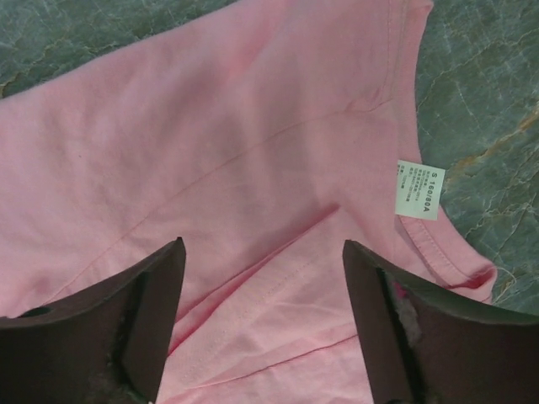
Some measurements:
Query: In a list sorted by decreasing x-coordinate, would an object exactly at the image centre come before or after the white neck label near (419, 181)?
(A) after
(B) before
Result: A
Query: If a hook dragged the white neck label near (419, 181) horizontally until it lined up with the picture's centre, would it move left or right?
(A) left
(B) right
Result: A
